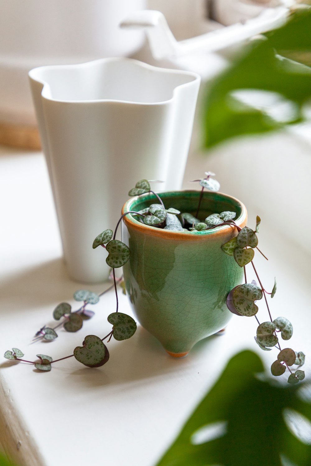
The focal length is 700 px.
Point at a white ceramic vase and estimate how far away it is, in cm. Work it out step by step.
Position in the image: (109, 144)
Edge pixels: (68, 271), (136, 62)
Size in pixels = sqrt((136 - 68)^2 + (271 - 62)^2) = 220 px
Real size ≈ 16.6 cm
Distance = focal length * real size / size in pixels = 700 * 16.6 / 220 = 52.8 cm
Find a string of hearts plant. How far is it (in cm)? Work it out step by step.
Position in the image: (127, 323)
Edge pixels: (6, 351), (274, 281)
Size in pixels = sqrt((274 - 6)^2 + (351 - 281)^2) = 277 px
Real size ≈ 18.0 cm
Distance = focal length * real size / size in pixels = 700 * 18.0 / 277 = 45.5 cm
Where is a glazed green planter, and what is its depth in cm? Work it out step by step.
Position in the image: (181, 271)
Edge pixels: (176, 356), (185, 191)
Size in pixels = sqrt((185 - 176)^2 + (356 - 191)^2) = 165 px
Real size ≈ 10.5 cm
Distance = focal length * real size / size in pixels = 700 * 10.5 / 165 = 44.5 cm
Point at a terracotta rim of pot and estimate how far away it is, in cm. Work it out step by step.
Position in the image: (180, 234)
Edge pixels: (122, 213), (246, 217)
Size in pixels = sqrt((246 - 122)^2 + (217 - 213)^2) = 124 px
Real size ≈ 7.8 cm
Distance = focal length * real size / size in pixels = 700 * 7.8 / 124 = 44.0 cm
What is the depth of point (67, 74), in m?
0.591
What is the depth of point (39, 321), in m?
0.517
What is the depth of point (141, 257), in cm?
44.6
